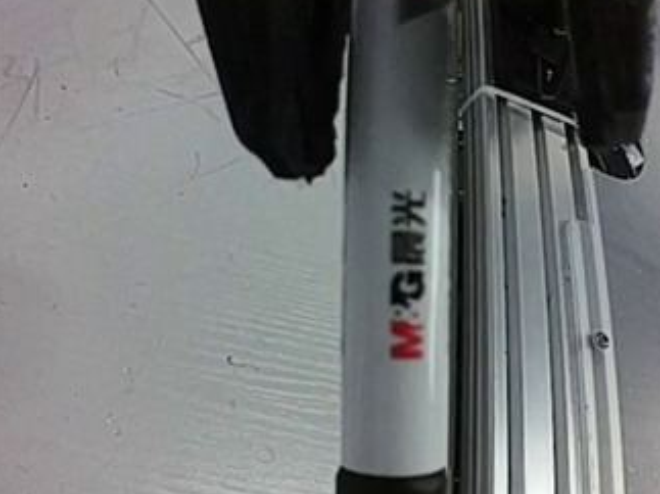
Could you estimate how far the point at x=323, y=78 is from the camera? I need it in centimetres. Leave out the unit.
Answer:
7.6
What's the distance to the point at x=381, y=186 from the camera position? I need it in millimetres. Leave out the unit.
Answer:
61
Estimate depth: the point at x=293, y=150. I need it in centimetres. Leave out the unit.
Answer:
7.0
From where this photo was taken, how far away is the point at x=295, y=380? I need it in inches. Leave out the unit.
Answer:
12.5
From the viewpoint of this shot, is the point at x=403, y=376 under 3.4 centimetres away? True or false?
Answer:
false
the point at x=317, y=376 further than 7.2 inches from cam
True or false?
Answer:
true
